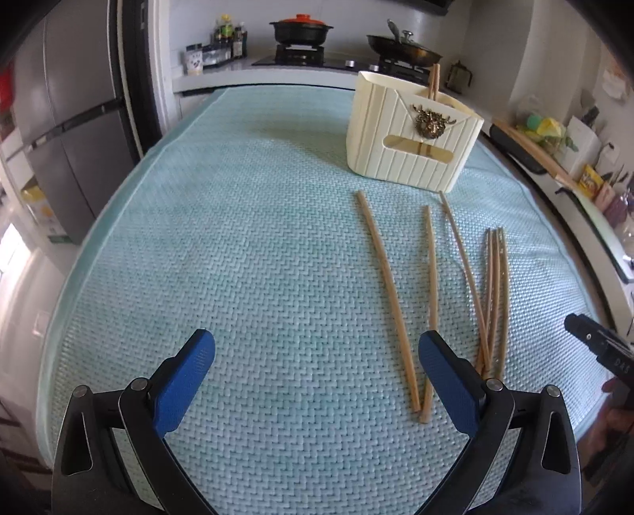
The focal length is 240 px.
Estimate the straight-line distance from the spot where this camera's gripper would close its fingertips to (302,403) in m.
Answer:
0.058

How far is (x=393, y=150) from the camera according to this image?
0.265 meters

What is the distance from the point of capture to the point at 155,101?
0.512 m

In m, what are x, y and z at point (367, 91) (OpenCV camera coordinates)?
(0.059, -0.193, 0.223)

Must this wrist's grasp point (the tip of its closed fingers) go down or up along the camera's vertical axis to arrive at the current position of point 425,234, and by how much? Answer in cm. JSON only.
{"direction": "up", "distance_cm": 6.5}

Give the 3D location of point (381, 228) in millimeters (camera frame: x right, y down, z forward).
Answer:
(70, -35, 247)

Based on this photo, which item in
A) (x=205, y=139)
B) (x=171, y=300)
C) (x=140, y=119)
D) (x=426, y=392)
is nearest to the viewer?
(x=426, y=392)

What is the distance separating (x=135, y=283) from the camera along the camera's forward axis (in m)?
0.178

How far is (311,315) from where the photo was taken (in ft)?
0.595

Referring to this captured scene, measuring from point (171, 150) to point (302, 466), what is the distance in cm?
43.4

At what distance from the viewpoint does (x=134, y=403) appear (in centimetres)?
5.2

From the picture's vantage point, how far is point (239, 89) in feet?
1.829

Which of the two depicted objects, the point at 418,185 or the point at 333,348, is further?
the point at 418,185

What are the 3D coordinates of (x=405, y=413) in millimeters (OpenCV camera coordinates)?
(63, 104, 137)

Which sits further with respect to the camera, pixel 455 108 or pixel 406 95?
pixel 455 108

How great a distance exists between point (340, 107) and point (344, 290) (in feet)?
1.608

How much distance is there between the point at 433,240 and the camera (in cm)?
23.7

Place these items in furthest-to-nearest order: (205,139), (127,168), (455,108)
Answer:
(127,168) → (205,139) → (455,108)

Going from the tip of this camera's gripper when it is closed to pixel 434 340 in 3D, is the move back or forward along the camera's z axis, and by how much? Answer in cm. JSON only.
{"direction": "back", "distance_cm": 3.6}

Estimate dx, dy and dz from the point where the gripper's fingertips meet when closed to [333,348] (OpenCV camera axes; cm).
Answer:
(1.3, 2.7, 3.6)

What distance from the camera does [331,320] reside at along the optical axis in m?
0.180

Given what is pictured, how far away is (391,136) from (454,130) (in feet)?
0.267

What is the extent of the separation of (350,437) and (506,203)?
44.4 cm

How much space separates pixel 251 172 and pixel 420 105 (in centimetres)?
22.0

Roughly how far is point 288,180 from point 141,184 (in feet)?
0.686

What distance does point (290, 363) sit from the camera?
15.7 cm

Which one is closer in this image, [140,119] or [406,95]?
[406,95]
